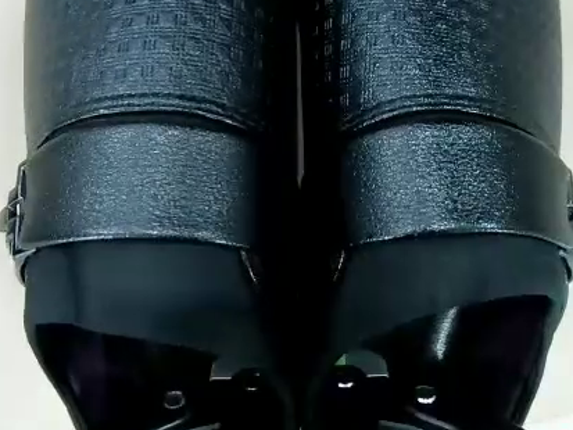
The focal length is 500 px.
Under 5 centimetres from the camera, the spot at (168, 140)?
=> no
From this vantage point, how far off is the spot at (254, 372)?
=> ~10.8 centimetres
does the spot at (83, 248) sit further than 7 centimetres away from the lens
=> yes
